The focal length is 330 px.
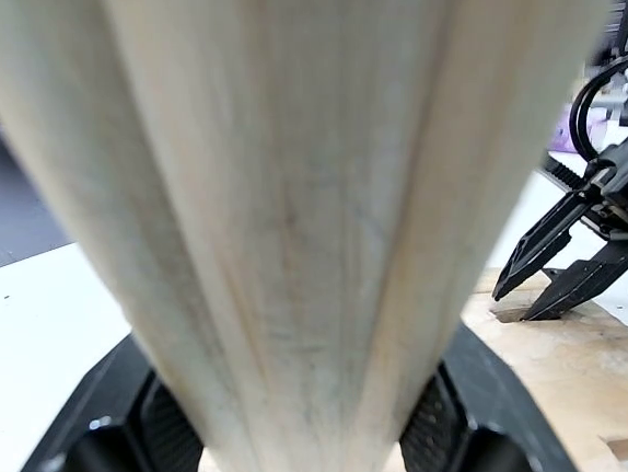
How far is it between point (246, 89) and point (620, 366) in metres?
0.235

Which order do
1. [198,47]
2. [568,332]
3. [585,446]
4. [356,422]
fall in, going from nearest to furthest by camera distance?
[198,47] < [356,422] < [585,446] < [568,332]

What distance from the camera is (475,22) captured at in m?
0.036

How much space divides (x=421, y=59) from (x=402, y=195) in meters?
0.015

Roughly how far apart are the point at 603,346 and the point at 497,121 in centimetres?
21.8

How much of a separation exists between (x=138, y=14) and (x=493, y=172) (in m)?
0.043

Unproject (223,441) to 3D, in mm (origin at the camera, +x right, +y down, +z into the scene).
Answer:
(-18, 42, 64)

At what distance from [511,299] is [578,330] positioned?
38 mm

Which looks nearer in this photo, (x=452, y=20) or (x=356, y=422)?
(x=452, y=20)

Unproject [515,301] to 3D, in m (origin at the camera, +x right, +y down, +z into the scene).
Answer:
(0.133, 0.044, 0.219)

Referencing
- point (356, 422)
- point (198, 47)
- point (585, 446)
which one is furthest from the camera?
point (585, 446)

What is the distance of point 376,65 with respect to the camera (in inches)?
1.43

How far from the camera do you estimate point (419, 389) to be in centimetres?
6.0

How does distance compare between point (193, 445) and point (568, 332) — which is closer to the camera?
point (193, 445)

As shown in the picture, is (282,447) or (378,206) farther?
(282,447)

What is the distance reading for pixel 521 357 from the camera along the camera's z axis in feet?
0.589

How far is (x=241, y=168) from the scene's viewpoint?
0.040 metres

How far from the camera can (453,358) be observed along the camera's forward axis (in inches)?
2.36

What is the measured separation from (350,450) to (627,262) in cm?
22.4

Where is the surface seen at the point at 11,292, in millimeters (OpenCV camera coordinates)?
(-241, 46, 259)

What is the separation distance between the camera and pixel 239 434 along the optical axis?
62 millimetres

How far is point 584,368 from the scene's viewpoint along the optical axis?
0.568 ft

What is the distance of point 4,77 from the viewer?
3.5 cm
